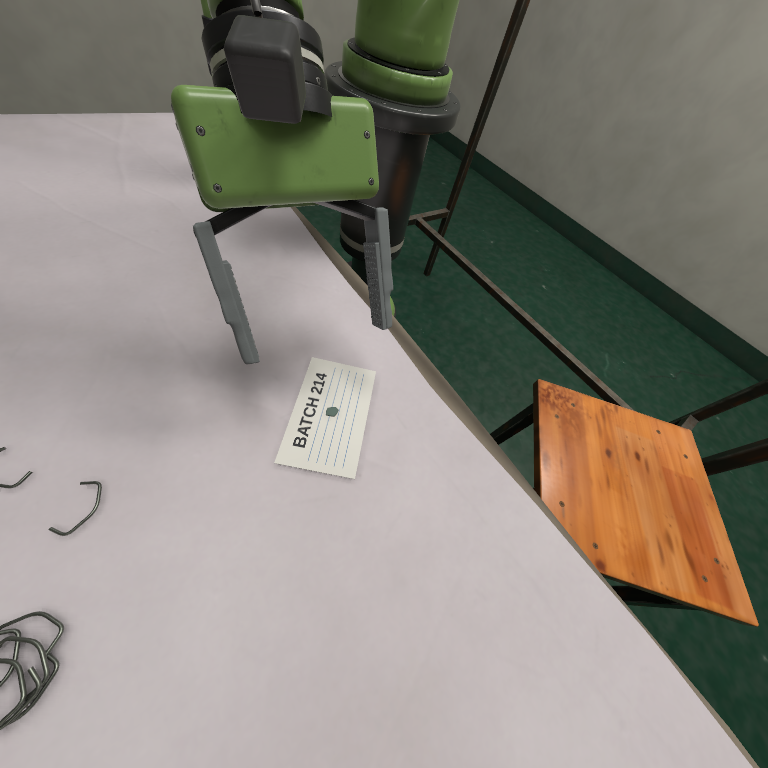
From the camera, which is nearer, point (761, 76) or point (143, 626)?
point (143, 626)

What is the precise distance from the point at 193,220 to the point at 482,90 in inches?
116.48

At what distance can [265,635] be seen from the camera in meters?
0.216

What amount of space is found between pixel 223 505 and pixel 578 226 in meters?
2.738

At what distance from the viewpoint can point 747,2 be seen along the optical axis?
131.5 centimetres

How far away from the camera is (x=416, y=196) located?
7.183ft

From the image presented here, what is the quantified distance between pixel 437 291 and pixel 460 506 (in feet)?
4.979

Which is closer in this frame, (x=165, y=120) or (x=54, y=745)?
(x=54, y=745)

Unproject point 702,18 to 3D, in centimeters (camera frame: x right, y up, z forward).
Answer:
(150.4, 172.6, 142.1)

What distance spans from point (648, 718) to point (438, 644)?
0.554ft

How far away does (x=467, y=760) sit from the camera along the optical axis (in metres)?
0.200

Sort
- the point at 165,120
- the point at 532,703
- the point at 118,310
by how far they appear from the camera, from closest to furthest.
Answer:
the point at 532,703 < the point at 118,310 < the point at 165,120

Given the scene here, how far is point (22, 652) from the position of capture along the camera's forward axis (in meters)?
0.191

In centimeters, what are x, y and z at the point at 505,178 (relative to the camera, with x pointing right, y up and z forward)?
(98.6, 166.7, 244.2)

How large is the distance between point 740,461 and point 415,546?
2.488 feet

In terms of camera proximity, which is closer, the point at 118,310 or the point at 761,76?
the point at 118,310

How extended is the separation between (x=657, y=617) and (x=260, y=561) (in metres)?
1.370

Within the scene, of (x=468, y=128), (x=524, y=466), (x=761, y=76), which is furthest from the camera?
(x=468, y=128)

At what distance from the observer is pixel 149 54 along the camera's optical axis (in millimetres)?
1641

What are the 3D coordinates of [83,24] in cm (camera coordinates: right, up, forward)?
(-146.1, 174.8, 146.3)

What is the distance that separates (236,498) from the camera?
10.19 inches

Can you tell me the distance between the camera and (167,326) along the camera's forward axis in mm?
338

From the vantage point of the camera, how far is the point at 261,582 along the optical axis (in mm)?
231
